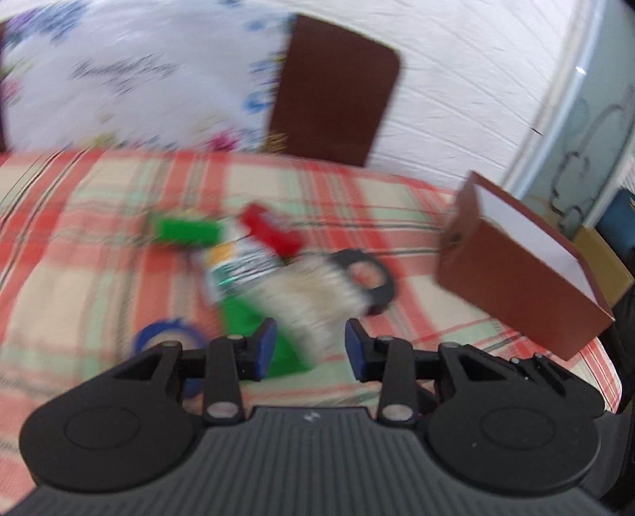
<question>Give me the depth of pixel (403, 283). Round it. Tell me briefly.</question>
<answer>I'd estimate 33 cm.</answer>
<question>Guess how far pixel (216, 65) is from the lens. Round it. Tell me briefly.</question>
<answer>34 cm from the camera.</answer>
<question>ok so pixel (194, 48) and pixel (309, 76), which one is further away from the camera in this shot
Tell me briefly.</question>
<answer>It would be pixel (309, 76).</answer>
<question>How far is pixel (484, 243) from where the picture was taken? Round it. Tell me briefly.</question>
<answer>About 27 cm from the camera.</answer>
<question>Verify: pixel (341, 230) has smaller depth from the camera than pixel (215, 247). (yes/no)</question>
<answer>No.</answer>
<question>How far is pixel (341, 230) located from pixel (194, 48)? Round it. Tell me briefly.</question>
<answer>Close to 32 cm.</answer>
